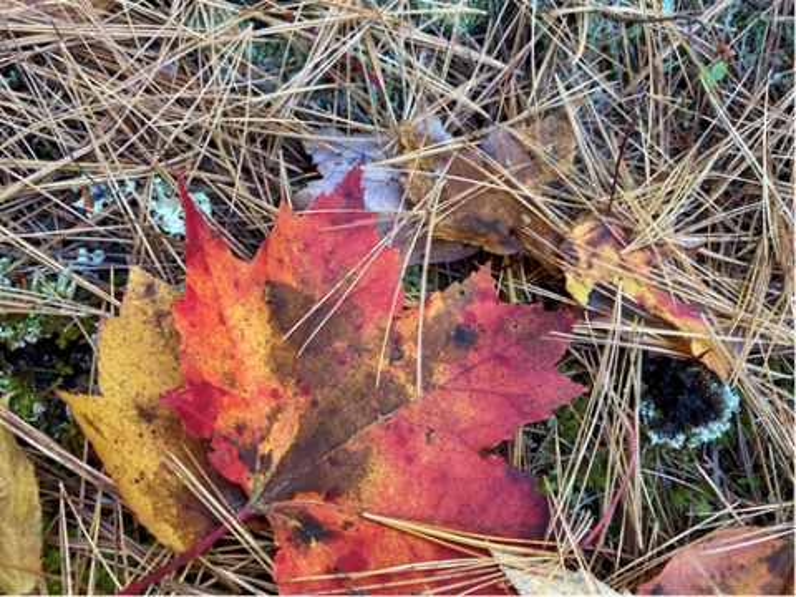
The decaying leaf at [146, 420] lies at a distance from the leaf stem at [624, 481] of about 11.3 cm.
